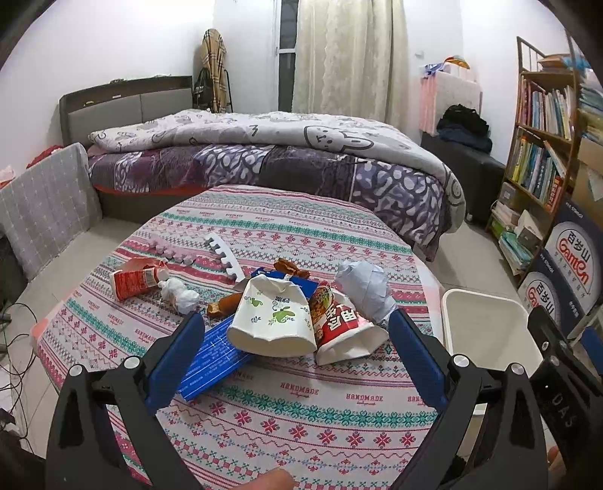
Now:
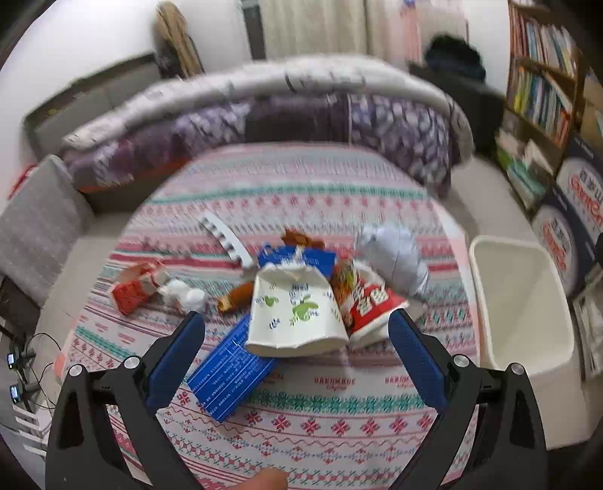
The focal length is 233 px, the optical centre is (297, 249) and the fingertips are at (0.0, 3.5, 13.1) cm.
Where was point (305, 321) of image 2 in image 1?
[282, 323]
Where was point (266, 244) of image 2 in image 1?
[260, 267]
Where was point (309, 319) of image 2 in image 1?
[285, 322]
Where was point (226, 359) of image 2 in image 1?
[206, 347]
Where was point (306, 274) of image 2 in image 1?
[290, 289]
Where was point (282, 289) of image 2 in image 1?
[267, 297]
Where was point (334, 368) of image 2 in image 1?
[300, 378]
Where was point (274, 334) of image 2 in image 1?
[254, 326]
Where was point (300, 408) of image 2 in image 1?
[263, 408]
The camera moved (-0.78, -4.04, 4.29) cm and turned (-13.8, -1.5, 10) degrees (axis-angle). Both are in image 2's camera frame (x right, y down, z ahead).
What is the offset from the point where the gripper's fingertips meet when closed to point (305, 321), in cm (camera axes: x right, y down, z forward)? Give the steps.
Match in image 1: (282, 323)
Lens distortion: small
Corrected for the turn = (282, 323) rotated by (13.8, 1.5, -10) degrees = (296, 266)
Shift in y = 266 - 321 = -55 px
Pixels from centre = 266 - 249 = 17 px
Depth = (focal length * move down - pixels from centre * move ahead) / shift = (233 * (-4.04) - 17 * 4.29) / (-55) = (-941.32 - 72.93) / (-55) = -1014.25 / (-55) = 18.4 cm
Right of the camera ~ 0.7 cm
Down from the camera ~ 5.9 cm
Offset = (right, down, depth) - fingertips = (0.7, 5.9, 18.4) - (0.0, 3.5, 13.1) = (0.7, 2.4, 5.3) cm
Between the fingers? no
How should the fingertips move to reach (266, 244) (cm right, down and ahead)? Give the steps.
Match in image 1: (260, 267)
Lens distortion: small
Corrected for the turn = (260, 267) rotated by (13.8, 1.5, -10) degrees = (265, 217)
Shift in y = 217 - 244 = -27 px
Pixels from centre = 217 - 249 = -32 px
Depth = (focal length * move down - pixels from centre * move ahead) / shift = (233 * (-4.04) - (-32) * 4.29) / (-27) = (-941.32 - (-137.28)) / (-27) = -804.04 / (-27) = 29.8 cm
Right of the camera = (x - centre x) * depth / focal length = (266 - 297) * 29.8 / 233 = -4.0 cm
Down from the camera = (y - centre y) * depth / focal length = (244 - 249) * 29.8 / 233 = -0.6 cm
Offset = (right, down, depth) - fingertips = (-4.0, -0.6, 29.8) - (0.0, 3.5, 13.1) = (-4.0, -4.1, 16.7) cm
Between the fingers? no
